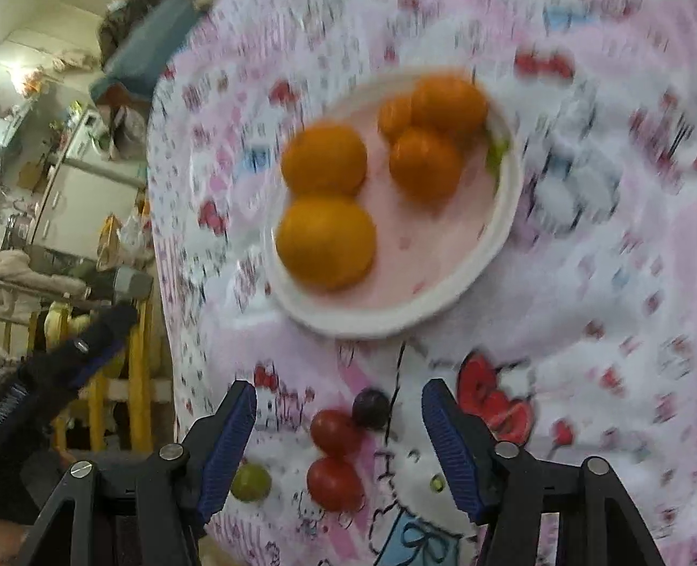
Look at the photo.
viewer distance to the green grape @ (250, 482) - 204 mm
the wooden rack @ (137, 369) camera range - 1241 mm
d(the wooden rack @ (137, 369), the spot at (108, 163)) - 1805 mm
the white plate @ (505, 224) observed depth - 146 mm
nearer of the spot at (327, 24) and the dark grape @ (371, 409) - the dark grape @ (371, 409)
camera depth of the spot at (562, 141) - 145 mm
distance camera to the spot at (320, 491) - 167 mm
